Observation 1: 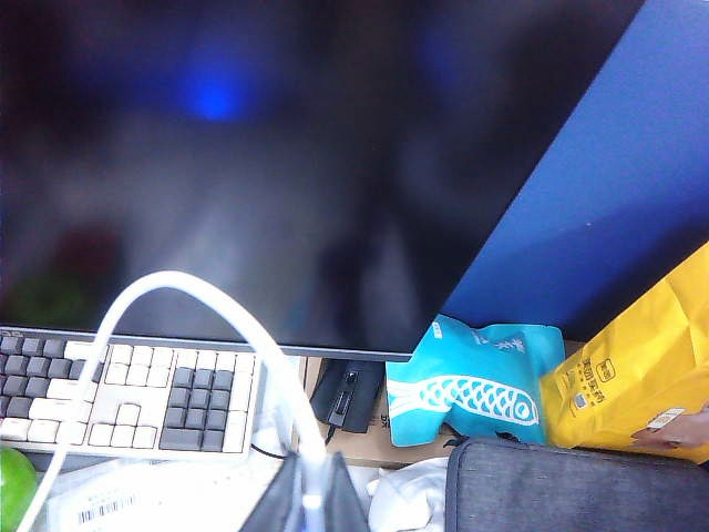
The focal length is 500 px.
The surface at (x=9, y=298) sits 33.1 centimeters from the camera.
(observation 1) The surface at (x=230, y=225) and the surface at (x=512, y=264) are 34.1 centimeters apart.
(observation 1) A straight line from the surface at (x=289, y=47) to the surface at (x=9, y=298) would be 26.8 centimeters long.
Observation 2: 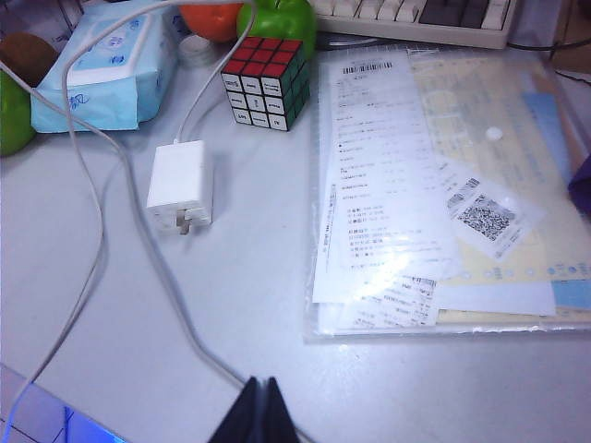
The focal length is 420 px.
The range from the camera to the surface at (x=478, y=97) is 37.2 centimeters.
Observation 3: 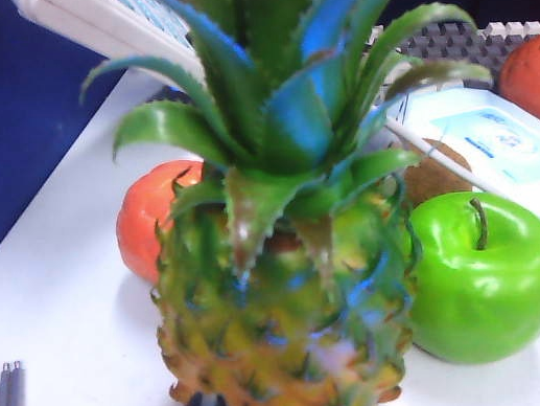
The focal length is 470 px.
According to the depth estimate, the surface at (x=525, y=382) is 22.9 centimeters from the camera.
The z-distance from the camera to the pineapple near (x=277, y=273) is 13.0 centimeters.
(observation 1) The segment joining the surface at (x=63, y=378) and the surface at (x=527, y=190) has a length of 46.5 centimeters.
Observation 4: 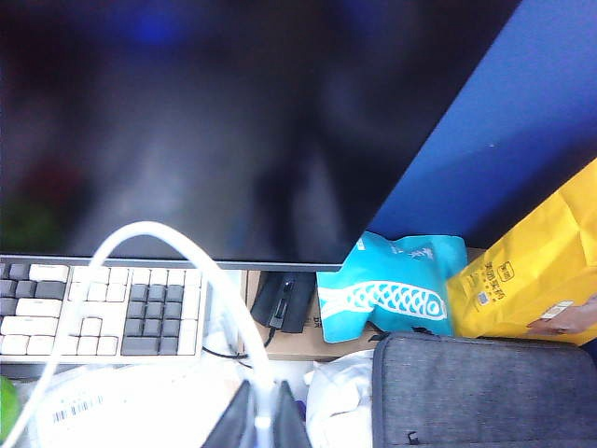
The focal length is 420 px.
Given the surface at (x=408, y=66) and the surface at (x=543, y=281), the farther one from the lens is the surface at (x=543, y=281).
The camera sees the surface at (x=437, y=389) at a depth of 44.0 centimeters.
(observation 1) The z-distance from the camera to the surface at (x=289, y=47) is 19.1 centimeters.
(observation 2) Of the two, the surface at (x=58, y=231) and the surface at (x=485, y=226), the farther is the surface at (x=58, y=231).
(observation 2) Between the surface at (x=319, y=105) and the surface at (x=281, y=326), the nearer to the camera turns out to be the surface at (x=281, y=326).
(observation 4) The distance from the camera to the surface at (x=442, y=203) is 54.7 centimeters.
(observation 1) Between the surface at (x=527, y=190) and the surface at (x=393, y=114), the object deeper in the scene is the surface at (x=527, y=190).
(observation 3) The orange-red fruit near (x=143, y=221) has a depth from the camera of 24.5 centimeters.
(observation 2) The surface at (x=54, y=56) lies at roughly 44.3 centimeters from the camera.
